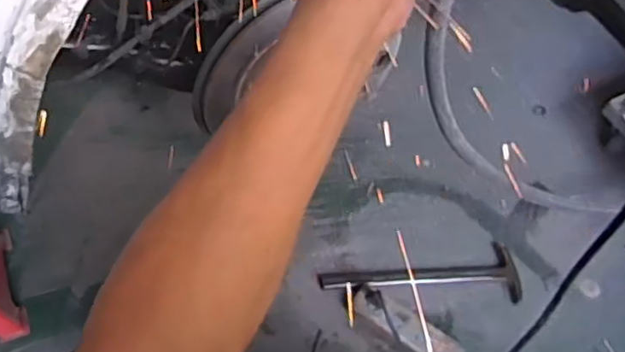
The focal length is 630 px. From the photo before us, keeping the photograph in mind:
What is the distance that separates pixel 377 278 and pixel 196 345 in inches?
31.48

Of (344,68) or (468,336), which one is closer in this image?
(344,68)

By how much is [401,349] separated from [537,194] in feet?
0.995

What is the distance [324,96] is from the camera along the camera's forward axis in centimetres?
32.9

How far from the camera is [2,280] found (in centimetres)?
94.8

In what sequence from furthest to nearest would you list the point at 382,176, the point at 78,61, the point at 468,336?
the point at 382,176, the point at 468,336, the point at 78,61

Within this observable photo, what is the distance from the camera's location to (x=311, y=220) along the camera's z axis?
1.129 meters

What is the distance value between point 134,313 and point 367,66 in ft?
0.574

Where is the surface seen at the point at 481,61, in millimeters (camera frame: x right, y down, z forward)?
(331, -237, 1411)

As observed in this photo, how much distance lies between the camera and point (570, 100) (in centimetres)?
131.4

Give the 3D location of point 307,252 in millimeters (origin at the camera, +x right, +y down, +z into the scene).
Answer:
(-16, 129, 1096)

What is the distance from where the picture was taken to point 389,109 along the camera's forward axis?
1.234 meters

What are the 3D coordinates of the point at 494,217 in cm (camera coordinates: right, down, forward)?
(30.3, 7.2, 120.7)

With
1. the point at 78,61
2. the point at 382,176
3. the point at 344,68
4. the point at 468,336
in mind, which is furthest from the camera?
the point at 382,176

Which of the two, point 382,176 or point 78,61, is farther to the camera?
point 382,176

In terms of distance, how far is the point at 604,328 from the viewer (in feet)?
3.745

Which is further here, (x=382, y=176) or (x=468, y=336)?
(x=382, y=176)

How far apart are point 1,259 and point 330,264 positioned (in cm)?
55.6

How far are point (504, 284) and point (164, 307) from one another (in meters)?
0.917

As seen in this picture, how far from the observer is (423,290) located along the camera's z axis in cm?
111.7

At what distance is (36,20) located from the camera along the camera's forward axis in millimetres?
412

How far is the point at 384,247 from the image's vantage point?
3.781 feet

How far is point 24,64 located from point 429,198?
88.5 centimetres
